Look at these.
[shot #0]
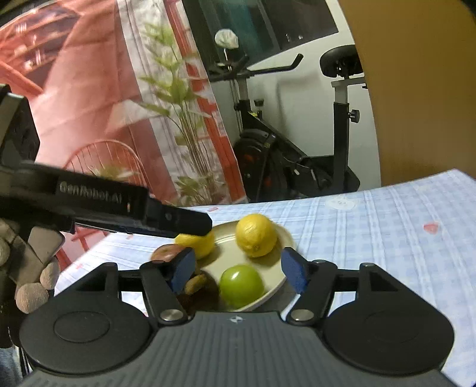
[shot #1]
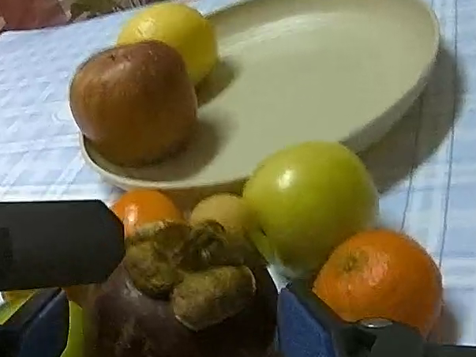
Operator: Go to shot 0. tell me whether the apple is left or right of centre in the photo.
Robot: left
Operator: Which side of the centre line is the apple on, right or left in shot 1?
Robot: left
